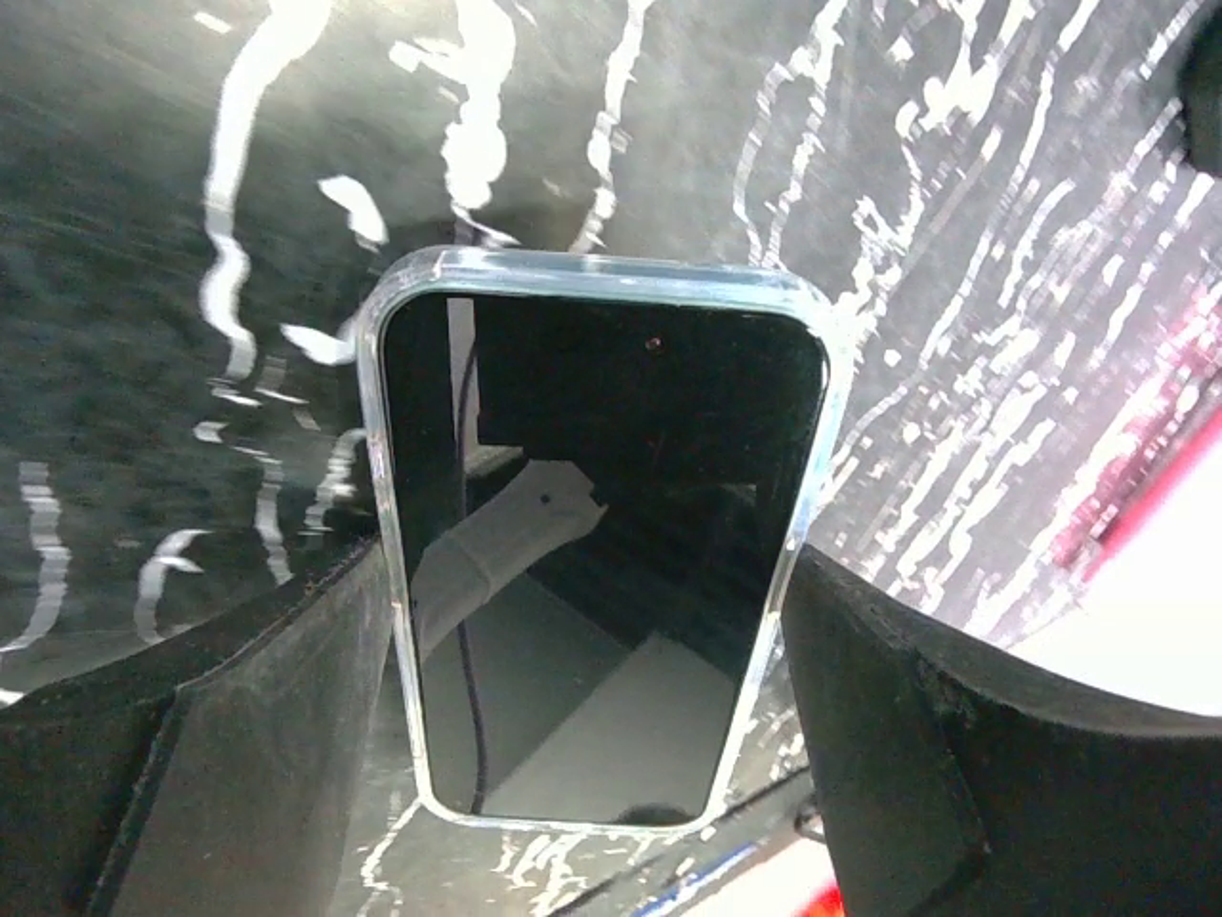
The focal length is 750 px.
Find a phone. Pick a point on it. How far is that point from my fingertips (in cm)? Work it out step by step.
Where the fingertips would meet: pixel (587, 556), depth ≈ 14.9 cm
Phone: pixel (600, 430), depth ≈ 12.2 cm
Ahead = object depth − fingertip depth = 12.2 − 14.9 = -2.7 cm
Right of the fingertips ≈ 0.2 cm
Down from the fingertips ≈ -2.4 cm
Distance = √(ahead² + right² + down²) = √((-2.7)² + 0.2² + (-2.4)²) = 3.6 cm
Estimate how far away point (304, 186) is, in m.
0.102
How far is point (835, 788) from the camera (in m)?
0.109
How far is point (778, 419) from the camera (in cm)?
11.8
